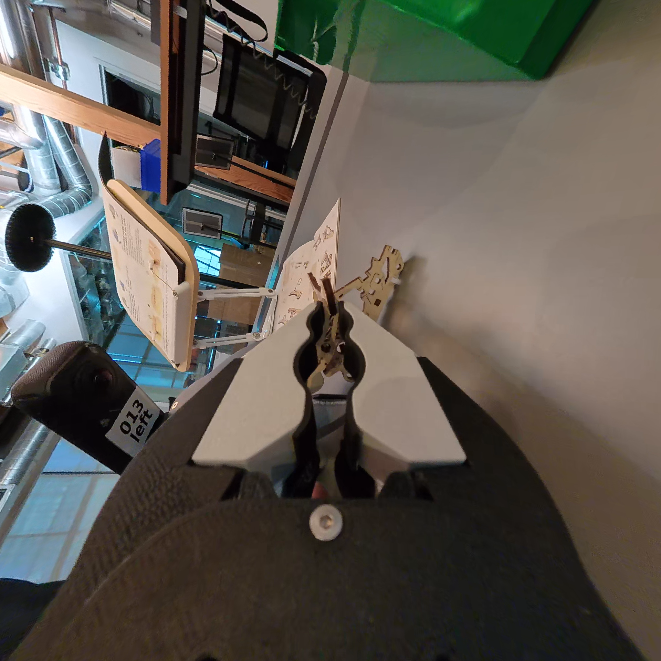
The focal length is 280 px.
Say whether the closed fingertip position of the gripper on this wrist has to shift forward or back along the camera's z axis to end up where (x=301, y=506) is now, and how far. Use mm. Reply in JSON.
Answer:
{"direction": "back", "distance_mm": 101}

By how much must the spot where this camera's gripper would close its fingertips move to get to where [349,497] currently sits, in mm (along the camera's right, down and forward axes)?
(12, 121, 23)

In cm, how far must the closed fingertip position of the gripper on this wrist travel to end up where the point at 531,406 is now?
9.8

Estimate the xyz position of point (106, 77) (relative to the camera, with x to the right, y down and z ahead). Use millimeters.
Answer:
(-2411, -2722, 2985)

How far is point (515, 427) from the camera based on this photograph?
0.097 metres

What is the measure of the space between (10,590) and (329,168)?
54.7 centimetres

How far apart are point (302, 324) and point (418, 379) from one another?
49 mm

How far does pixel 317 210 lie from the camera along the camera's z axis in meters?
0.414

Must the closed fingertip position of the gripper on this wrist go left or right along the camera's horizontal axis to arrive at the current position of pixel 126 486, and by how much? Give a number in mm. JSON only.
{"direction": "left", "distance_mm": 43}

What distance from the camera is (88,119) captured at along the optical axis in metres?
2.141

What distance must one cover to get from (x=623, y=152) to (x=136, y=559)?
0.504 feet

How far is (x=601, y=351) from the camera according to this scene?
79 mm

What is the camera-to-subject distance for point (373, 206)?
23.7cm

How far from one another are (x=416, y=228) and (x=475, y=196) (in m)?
0.042

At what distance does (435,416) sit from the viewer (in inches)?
2.93

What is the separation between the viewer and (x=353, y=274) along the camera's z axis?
0.251 metres

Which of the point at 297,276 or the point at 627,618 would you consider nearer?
the point at 627,618

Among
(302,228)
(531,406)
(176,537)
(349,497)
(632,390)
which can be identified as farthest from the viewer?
(302,228)

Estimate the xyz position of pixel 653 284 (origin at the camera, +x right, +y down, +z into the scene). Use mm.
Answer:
(84, -12, 72)

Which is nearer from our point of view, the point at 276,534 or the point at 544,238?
the point at 276,534

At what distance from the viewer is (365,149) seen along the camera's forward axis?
279 mm

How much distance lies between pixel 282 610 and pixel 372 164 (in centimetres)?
29.3

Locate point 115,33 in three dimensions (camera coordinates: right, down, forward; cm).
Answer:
(-230.5, -318.5, 297.8)

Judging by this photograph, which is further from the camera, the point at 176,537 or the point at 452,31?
the point at 452,31

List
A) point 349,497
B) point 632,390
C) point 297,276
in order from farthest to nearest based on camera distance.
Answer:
point 297,276
point 349,497
point 632,390

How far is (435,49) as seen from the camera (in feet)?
0.390

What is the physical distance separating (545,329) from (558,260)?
24 mm
